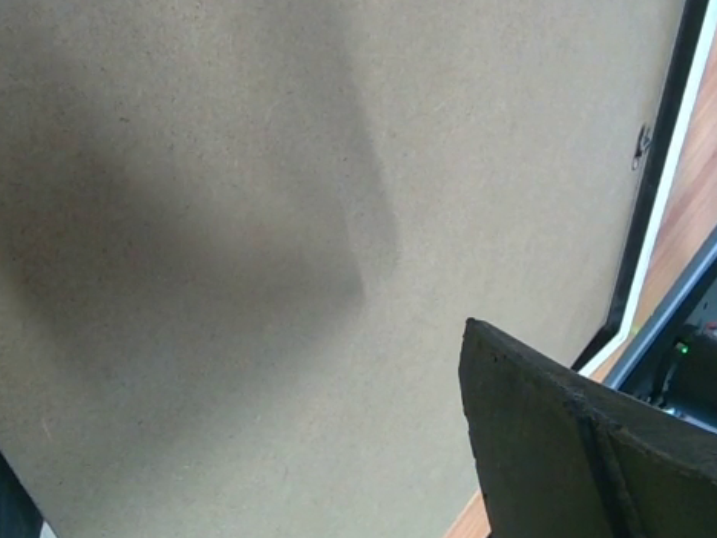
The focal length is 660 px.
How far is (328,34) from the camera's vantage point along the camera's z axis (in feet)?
0.447

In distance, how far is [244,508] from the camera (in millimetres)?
182

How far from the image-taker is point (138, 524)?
150mm

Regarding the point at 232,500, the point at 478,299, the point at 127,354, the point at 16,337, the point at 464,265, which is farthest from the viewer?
the point at 478,299

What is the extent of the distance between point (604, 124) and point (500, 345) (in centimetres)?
18.0

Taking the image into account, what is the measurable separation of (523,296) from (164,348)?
0.182 meters

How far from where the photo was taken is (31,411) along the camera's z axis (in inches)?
4.43

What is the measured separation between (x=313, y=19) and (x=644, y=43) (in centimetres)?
19.2

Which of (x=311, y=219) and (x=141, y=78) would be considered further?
(x=311, y=219)

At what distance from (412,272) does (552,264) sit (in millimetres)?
113

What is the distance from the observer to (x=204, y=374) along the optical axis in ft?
0.485

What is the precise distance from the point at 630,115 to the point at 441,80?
0.154 meters

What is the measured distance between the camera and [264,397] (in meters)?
0.168

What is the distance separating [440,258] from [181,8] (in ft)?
0.414

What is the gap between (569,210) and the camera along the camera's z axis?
28.4 cm

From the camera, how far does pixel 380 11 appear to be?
0.481 ft

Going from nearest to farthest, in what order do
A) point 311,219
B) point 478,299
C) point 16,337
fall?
1. point 16,337
2. point 311,219
3. point 478,299

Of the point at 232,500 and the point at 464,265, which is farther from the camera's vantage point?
the point at 464,265

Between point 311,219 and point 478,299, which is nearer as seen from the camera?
point 311,219

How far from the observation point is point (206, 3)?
111 millimetres

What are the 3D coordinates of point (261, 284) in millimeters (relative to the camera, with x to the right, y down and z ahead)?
(-23, 3, 151)

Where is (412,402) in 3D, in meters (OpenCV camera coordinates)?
(0.018, 0.047, 0.240)

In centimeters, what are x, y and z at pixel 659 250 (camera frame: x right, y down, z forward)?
(20.1, -1.3, 47.4)
